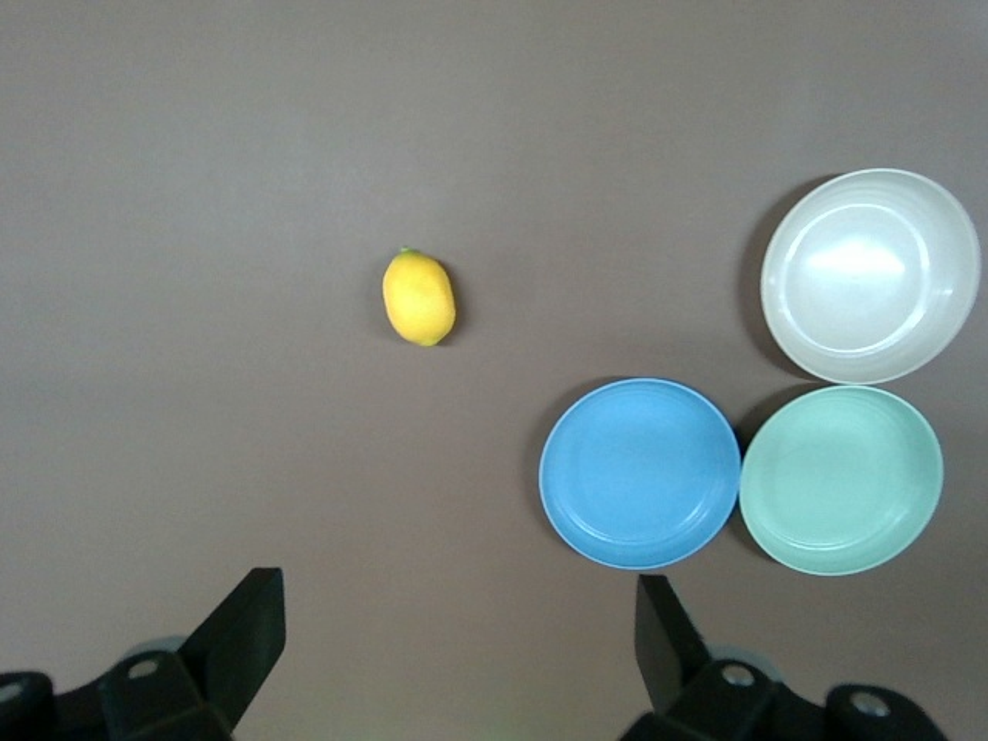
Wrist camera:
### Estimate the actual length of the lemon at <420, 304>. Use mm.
approximately 91 mm

